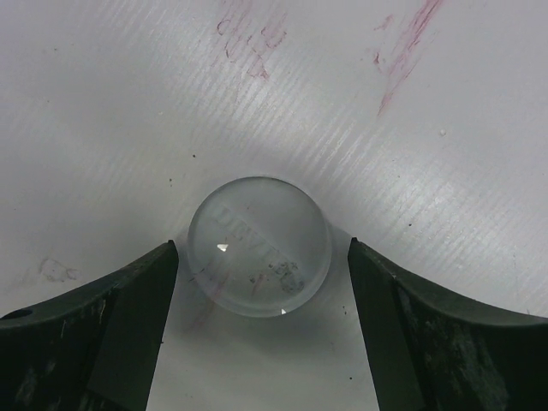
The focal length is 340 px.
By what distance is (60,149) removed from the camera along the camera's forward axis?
0.149 metres

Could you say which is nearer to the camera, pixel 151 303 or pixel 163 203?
pixel 151 303

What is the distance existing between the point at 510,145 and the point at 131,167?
0.542ft

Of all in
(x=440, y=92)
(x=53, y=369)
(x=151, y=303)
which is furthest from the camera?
(x=440, y=92)

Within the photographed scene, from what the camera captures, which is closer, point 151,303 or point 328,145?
point 151,303

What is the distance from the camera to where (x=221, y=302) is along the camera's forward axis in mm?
156

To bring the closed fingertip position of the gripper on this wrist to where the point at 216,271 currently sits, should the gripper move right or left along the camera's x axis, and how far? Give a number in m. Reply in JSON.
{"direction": "left", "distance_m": 0.021}

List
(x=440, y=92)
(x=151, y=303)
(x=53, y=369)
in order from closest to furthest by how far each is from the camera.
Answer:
1. (x=53, y=369)
2. (x=151, y=303)
3. (x=440, y=92)

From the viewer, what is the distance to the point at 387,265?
0.369ft

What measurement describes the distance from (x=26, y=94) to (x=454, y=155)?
0.189 m

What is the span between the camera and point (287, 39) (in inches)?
5.49

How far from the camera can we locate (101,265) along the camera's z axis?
156 mm

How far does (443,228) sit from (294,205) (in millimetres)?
67

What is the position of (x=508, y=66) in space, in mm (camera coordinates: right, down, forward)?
(96, -58, 137)

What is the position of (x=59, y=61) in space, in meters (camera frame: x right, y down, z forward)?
(-0.094, -0.063, 0.144)

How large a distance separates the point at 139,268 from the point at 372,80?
117mm

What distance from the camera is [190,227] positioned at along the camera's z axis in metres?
0.152

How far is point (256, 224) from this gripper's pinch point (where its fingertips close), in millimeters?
12

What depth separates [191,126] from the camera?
0.478ft

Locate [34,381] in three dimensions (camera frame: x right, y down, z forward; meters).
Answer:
(-0.046, 0.033, 0.063)

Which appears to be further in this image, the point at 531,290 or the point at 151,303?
the point at 531,290

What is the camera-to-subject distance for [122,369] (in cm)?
9.6

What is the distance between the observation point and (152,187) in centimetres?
15.0

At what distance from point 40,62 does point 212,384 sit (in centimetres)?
16.7

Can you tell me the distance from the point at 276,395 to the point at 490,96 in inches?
6.54

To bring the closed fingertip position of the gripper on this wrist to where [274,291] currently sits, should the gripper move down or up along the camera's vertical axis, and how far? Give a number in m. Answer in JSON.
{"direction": "down", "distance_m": 0.019}

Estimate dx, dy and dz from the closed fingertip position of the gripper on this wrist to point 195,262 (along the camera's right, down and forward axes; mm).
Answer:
(-31, 6, 4)
